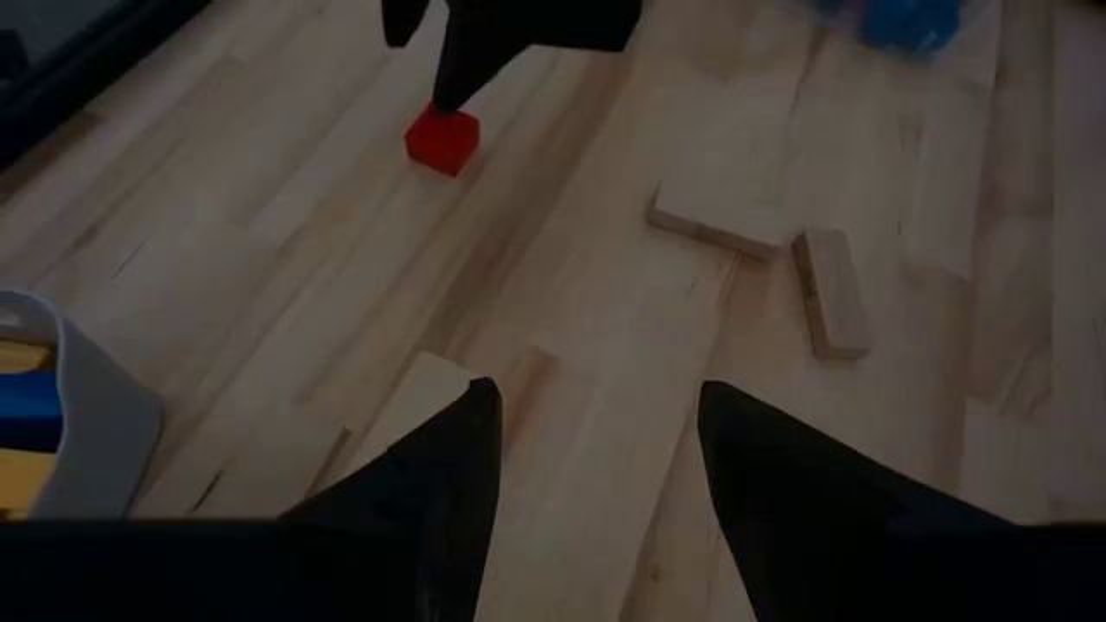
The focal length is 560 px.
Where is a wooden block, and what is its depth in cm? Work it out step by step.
Position in the image: (835, 313)
Endpoints: (804, 299), (857, 288)
Apparent size = √((857 − 804)² + (299 − 288)²) = 54 px
Physical size ≈ 2.9 cm
Distance = focal length × physical size / apparent size = 560 × 2.9 / 54 = 30.1 cm
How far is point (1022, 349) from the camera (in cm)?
31.8
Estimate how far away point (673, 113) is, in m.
0.371
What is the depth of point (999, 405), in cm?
30.0
